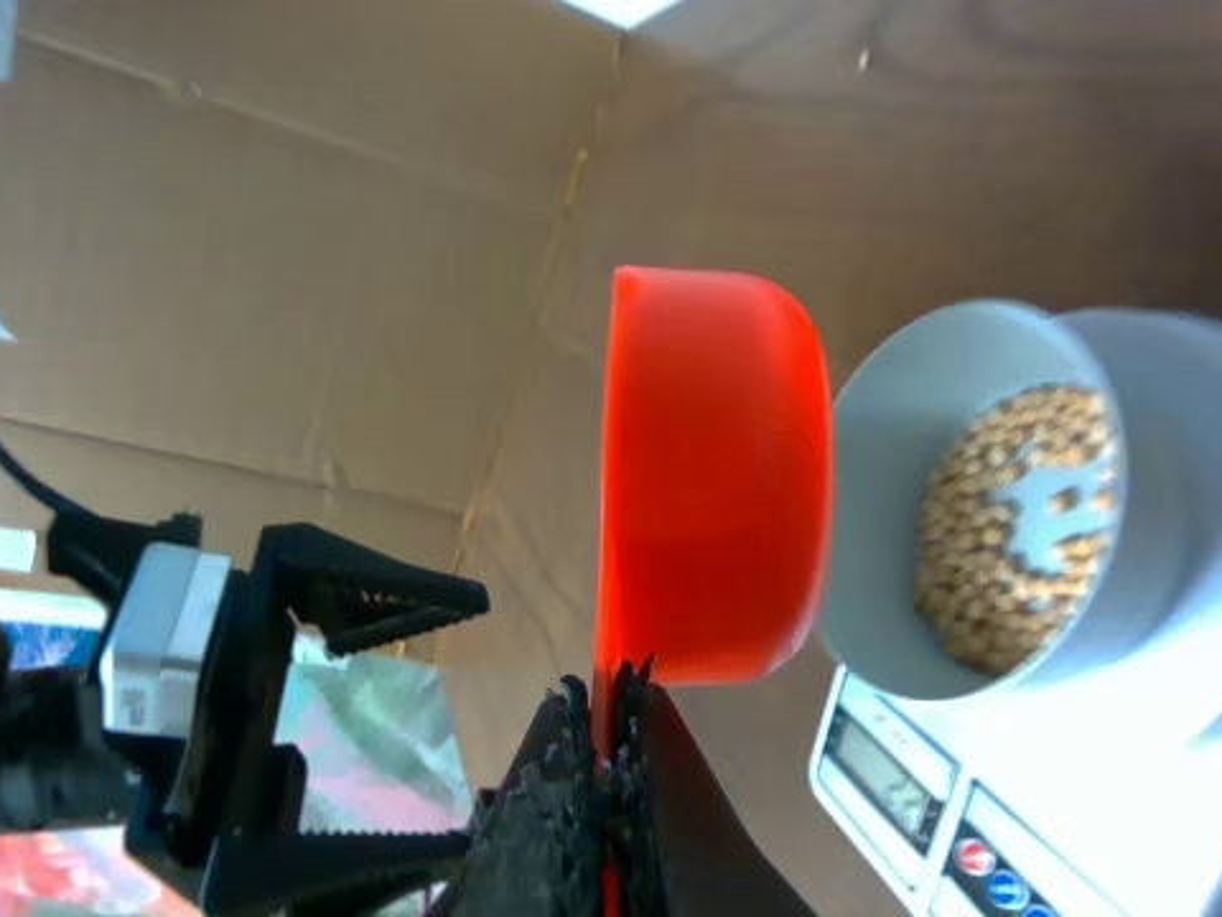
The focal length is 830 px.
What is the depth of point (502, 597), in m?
0.876
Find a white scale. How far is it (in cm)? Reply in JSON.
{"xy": [1093, 793], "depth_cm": 23.9}
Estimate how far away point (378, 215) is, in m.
0.923
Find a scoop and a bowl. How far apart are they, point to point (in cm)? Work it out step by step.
Scoop: at (716, 487), depth ≈ 10.0 cm
Bowl: at (986, 347), depth ≈ 25.4 cm
Gap across the image ≈ 11.5 cm
Depth gap = 25.4 - 10.0 = 15.4 cm
Straight-line distance = √(gap across the image² + depth gap²) = √(11.5² + 15.4²) = 19.2 cm
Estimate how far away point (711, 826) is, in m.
0.063
